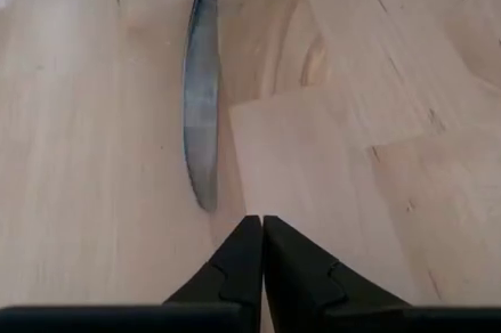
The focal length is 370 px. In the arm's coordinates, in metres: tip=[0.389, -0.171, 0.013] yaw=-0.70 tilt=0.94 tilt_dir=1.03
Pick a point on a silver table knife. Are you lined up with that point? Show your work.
Silver table knife: at (203, 53)
Going straight down, the gripper lands at: (270, 257)
Gap right in the image ≈ -0.025 m
Gap up in the image ≈ 0.102 m
Image right, in the arm's axes = (cos(yaw), sin(yaw)) = (cos(-0.70), sin(-0.70)) = (0.765, -0.644)
Image up, in the arm's axes = (-sin(yaw), cos(yaw)) = (0.644, 0.765)
Move = gap right · image right + gap up · image up = -0.025 · (0.765, -0.644) + 0.102 · (0.644, 0.765) = (0.047, 0.094) m
Goal = tip + move = (0.389, -0.171) + (0.047, 0.094) = (0.436, -0.077) m
Length of the move = √(0.047² + 0.094²) = 0.105 m
Lined up (within 0.02 m)? 0.105 ≥ 0.02, so no
